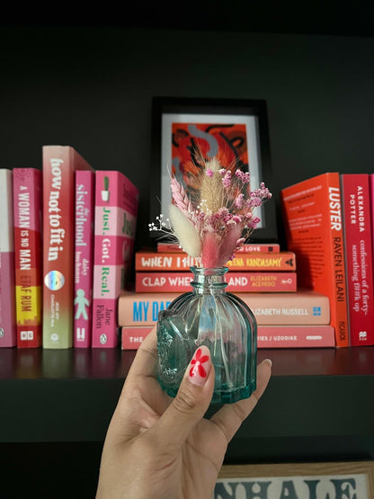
Q1. What's the biggest dimension of the stack of book near (244, 281)? [cm]
A1. Taking its longest dimension, the stack of book near (244, 281) measures about 22.0 centimetres.

Q2. Before I do anything, I need to know how wide the teal glass vase near (211, 332) is. [cm]
A2. To grasp the teal glass vase near (211, 332), the gripper must open about 8.0 centimetres.

Q3. the framed picture near (209, 142) how wide
[cm]
A3. The framed picture near (209, 142) is approximately 18.0 centimetres in width.

Q4. Which one's longer overall, the orange book near (318, 243) or the red book near (262, 336)?
A4. Between the red book near (262, 336) and the orange book near (318, 243), the bigger item is the red book.

Q5. Looking at this photo, is the framed picture near (209, 142) or the red book near (262, 336) farther from where the picture was taken?
A5. Of the framed picture near (209, 142) and the red book near (262, 336), the one sitting further away is the framed picture.

Q6. Which sits closer to the camera, the teal glass vase near (211, 332) or the orange book near (318, 243), in this frame?
A6. The nearer to the camera, of the teal glass vase near (211, 332) and the orange book near (318, 243), is the teal glass vase.

Q7. What's the 3D distance the orange book near (318, 243) to the stack of book near (244, 281)? [cm]
A7. From the orange book near (318, 243) to the stack of book near (244, 281) it is 9.4 centimetres.

